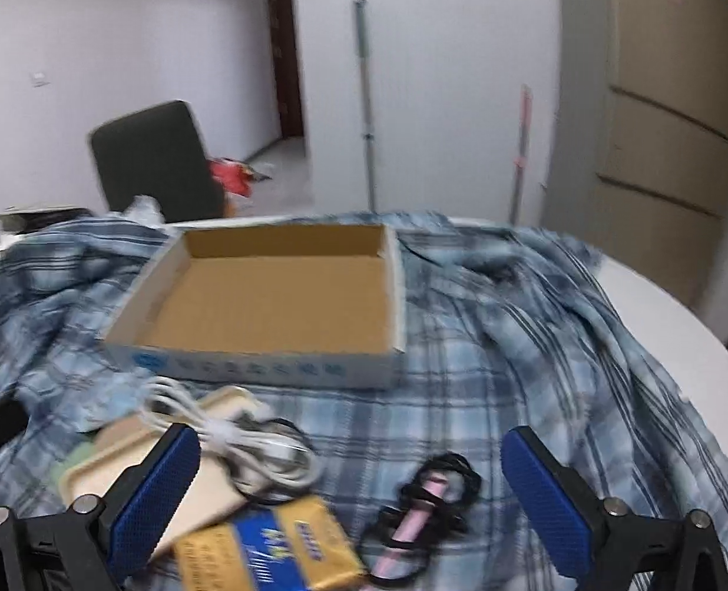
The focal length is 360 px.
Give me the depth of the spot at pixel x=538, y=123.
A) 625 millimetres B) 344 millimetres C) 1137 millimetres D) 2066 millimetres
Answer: C
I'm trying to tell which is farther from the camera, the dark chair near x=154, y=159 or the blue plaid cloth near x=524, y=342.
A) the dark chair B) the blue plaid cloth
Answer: A
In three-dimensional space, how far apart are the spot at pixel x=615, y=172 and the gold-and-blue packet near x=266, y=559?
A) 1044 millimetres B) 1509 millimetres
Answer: A
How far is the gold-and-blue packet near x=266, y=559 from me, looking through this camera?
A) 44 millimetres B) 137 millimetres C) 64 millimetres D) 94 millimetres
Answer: B
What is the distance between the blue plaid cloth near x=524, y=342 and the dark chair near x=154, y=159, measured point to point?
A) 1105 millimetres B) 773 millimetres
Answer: A
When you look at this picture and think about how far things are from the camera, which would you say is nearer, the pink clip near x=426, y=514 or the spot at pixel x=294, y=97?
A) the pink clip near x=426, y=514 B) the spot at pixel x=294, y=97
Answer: A
